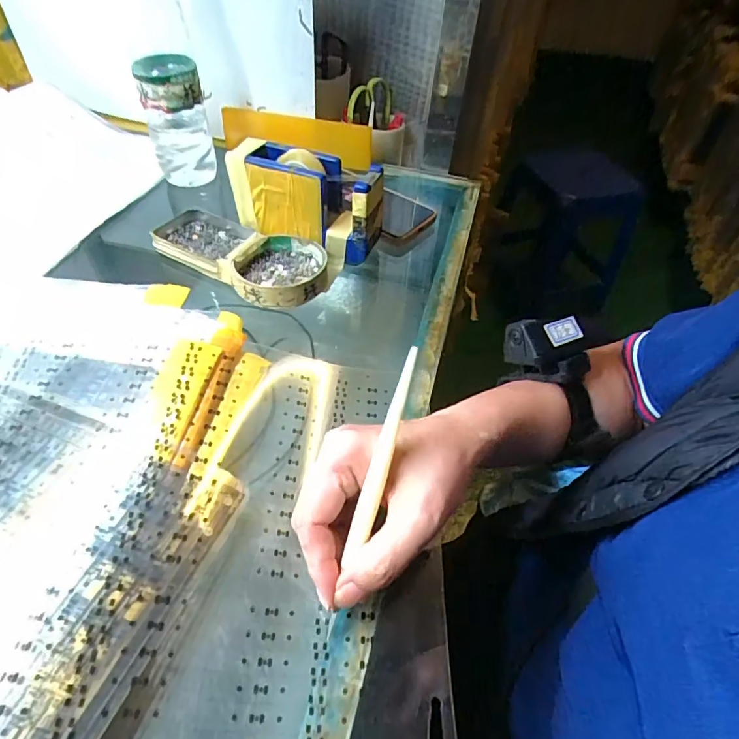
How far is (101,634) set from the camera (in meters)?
0.204

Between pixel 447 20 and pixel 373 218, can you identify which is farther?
pixel 447 20

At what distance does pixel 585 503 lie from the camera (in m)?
0.302

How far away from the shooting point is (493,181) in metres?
1.294

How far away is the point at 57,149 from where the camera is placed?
0.609 m

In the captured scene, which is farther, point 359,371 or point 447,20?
point 447,20

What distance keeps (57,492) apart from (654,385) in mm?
366

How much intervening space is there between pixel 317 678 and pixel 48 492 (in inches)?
6.51

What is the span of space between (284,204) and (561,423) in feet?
0.992

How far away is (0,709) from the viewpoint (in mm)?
182

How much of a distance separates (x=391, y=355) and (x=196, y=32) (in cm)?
46.3

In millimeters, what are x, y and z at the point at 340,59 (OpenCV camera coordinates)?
(-41, -438, 651)

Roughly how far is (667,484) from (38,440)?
0.337 m

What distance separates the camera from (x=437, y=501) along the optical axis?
22.3cm

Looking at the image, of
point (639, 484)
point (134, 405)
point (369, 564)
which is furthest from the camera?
point (134, 405)

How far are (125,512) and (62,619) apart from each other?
5.1cm

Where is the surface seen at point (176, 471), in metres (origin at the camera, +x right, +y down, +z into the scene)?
(-0.108, 0.057, 0.258)

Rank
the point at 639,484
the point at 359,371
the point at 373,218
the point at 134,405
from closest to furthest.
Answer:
the point at 639,484 < the point at 134,405 < the point at 359,371 < the point at 373,218

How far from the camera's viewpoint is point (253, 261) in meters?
0.431

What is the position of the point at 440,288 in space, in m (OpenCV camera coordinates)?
(0.067, -0.076, 0.432)

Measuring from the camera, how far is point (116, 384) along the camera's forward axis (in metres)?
0.287

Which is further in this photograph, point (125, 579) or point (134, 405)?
point (134, 405)

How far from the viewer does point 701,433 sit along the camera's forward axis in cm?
22.6
